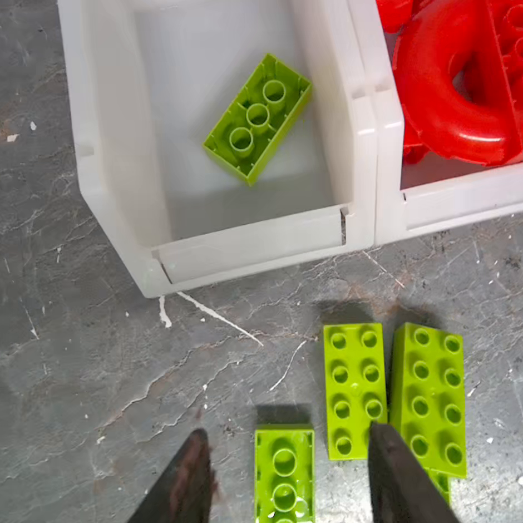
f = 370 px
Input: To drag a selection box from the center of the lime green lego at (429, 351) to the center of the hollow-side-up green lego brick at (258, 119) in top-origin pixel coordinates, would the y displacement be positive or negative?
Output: negative
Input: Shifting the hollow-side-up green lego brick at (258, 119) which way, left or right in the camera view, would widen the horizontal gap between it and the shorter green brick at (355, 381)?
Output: left
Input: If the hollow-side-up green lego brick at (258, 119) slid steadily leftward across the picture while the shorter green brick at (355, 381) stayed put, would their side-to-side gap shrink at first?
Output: no
